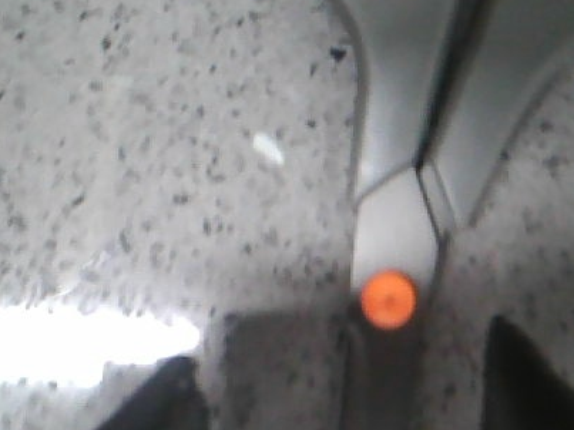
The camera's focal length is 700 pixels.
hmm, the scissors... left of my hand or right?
right
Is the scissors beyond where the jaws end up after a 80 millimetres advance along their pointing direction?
no
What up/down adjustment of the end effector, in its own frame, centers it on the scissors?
up: 55 millimetres
